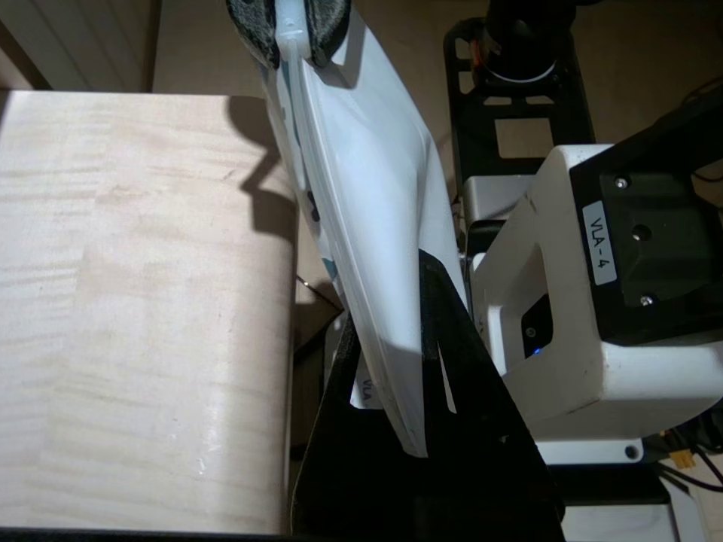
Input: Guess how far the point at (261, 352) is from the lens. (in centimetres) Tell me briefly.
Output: The camera is separated from the point at (261, 352) by 30.1 centimetres.
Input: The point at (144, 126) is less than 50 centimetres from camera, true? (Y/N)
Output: Y
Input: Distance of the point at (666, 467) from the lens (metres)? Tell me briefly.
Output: From the viewpoint of this photo, the point at (666, 467) is 0.445 metres away.
